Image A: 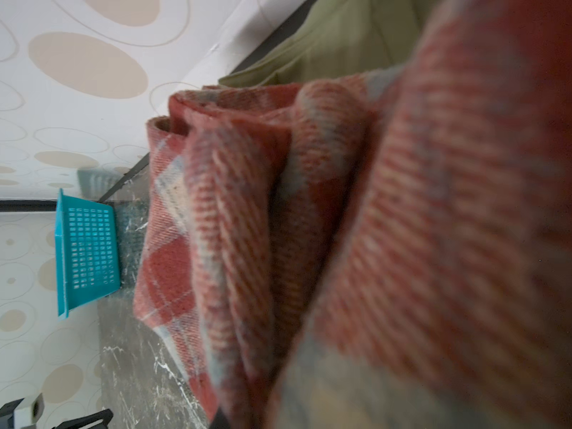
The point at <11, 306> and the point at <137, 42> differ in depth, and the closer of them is the point at <137, 42>.
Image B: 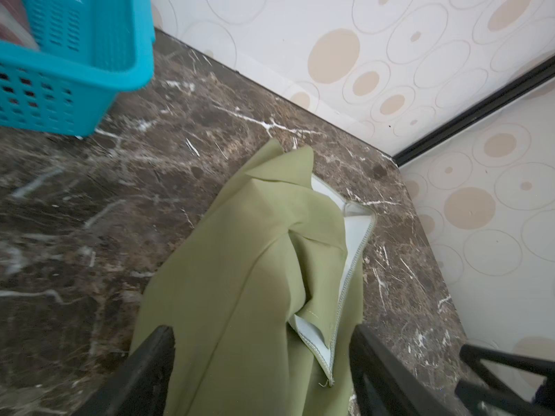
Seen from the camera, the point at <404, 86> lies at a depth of 0.57 meters.
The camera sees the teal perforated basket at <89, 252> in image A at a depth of 0.50 meters.
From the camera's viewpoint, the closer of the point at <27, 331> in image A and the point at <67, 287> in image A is the point at <67, 287> in image A.
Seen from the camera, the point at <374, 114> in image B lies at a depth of 0.64 meters.
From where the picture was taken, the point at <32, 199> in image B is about 0.18 meters away.
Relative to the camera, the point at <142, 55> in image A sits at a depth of 0.23 meters.
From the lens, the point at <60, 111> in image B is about 0.17 meters away.
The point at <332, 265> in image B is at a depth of 0.31 meters.
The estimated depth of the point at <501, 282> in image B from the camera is 0.58 meters.
